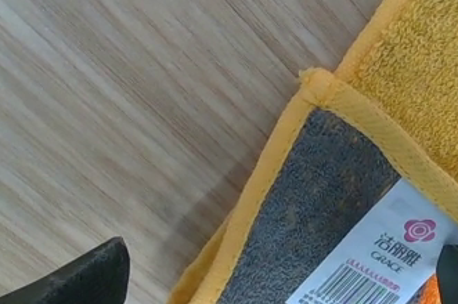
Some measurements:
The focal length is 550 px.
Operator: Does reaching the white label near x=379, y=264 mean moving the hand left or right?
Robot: right
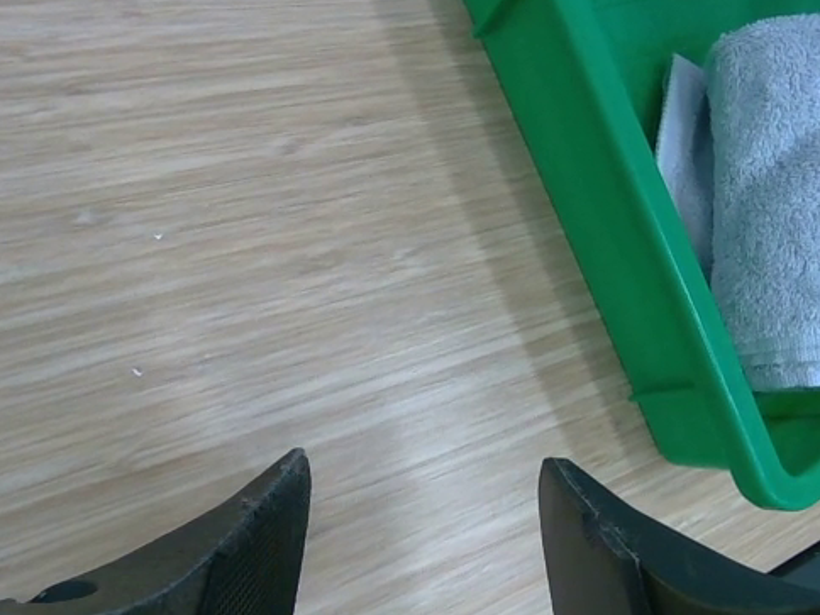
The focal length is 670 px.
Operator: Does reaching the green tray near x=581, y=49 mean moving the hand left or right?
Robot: right
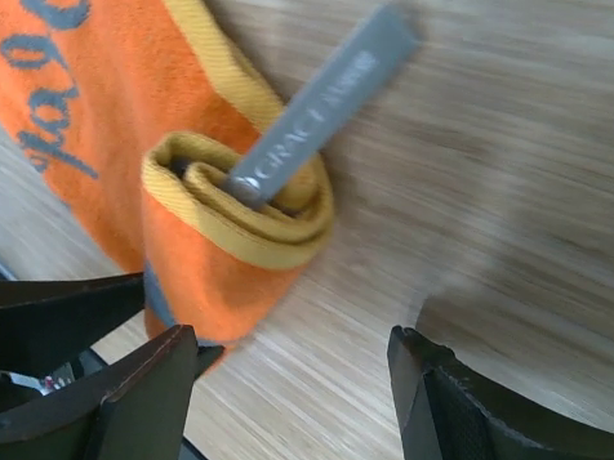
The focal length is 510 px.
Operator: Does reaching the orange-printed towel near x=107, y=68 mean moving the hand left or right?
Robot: left
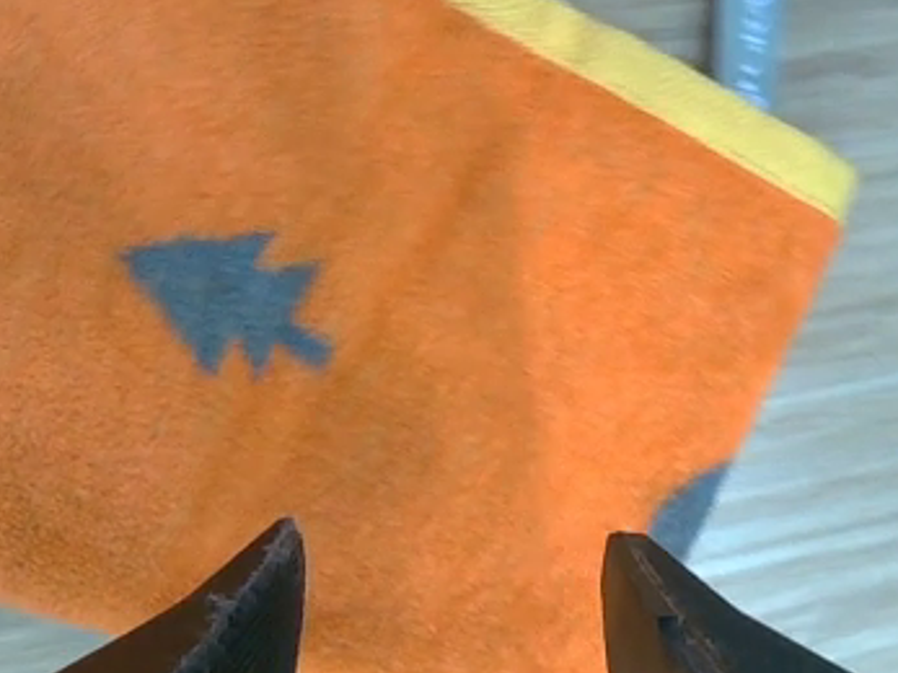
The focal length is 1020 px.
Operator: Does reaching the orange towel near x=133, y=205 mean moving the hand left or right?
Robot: left
